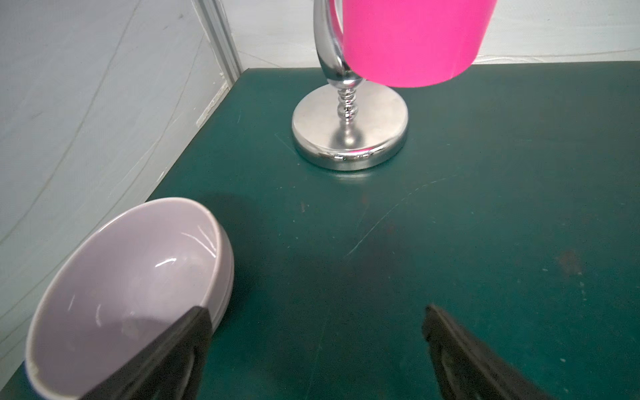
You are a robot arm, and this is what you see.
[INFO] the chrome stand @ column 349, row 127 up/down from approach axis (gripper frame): Up 0.034 meters.
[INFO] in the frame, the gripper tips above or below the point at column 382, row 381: Above.
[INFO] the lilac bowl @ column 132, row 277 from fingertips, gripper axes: Left 0.148 meters, down 0.049 meters, forward 0.070 meters.
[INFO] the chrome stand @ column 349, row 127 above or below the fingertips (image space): Above.
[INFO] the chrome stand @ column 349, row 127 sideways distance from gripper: Right 0.039 meters.
